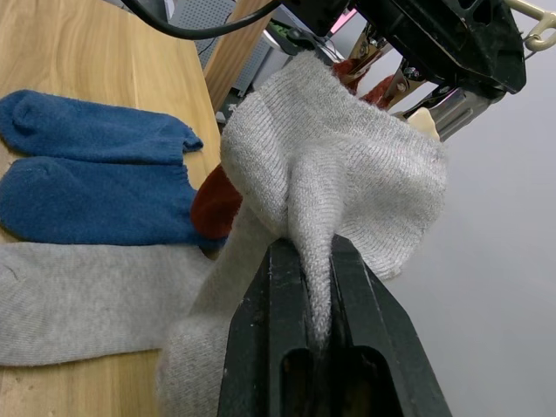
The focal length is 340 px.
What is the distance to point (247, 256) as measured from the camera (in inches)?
4.23

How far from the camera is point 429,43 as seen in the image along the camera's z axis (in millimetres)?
117

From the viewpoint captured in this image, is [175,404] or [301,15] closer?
[175,404]

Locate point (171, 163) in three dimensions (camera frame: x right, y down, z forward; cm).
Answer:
(-10.6, -4.5, 33.8)

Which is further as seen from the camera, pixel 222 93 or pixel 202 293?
pixel 222 93

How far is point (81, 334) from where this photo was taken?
20.6 cm

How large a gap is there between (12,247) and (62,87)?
0.206 m

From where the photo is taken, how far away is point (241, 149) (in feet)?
0.314

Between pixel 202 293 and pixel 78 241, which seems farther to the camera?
pixel 78 241

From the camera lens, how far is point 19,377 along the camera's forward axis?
0.604ft

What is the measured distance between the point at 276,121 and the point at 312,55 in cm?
2.6

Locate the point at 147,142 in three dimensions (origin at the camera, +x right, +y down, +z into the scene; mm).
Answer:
(-130, -66, 338)

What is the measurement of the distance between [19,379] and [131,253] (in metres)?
0.099

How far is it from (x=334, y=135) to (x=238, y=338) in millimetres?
68

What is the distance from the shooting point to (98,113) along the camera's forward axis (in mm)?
335

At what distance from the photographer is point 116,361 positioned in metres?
0.214

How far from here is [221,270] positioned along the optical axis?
0.393 ft
